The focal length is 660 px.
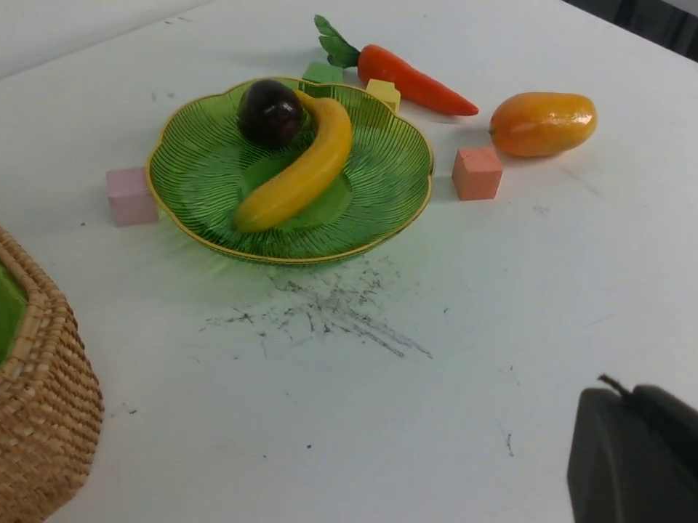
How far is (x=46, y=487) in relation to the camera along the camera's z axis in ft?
1.225

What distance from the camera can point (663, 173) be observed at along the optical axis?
2.152ft

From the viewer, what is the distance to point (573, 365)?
0.504m

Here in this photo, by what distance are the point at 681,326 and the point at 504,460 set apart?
195 mm

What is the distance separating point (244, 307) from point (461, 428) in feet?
0.626

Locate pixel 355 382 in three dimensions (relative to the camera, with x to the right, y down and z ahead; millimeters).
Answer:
(5, 90, 485)

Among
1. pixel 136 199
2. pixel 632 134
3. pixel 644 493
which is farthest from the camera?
pixel 632 134

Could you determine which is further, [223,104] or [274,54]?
[274,54]

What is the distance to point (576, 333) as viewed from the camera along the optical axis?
0.523 meters

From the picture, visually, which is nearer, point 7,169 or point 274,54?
point 7,169

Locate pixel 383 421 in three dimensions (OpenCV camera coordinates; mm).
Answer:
(25, 114, 465)

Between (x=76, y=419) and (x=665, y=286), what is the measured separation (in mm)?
464

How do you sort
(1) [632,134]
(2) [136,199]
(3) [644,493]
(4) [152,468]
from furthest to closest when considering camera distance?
(1) [632,134], (2) [136,199], (4) [152,468], (3) [644,493]

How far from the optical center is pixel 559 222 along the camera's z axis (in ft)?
1.986

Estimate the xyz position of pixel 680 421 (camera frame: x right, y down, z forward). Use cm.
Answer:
(5.0, 2.4, 9.7)

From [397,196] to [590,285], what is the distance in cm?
18.4

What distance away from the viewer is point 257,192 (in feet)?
1.779

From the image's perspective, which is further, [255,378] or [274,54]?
[274,54]

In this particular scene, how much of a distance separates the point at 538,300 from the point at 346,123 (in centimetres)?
23.3

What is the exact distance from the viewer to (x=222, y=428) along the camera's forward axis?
1.467 ft

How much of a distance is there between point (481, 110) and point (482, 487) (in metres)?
0.426

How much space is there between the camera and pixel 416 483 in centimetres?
43.5

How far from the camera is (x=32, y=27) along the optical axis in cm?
70.5
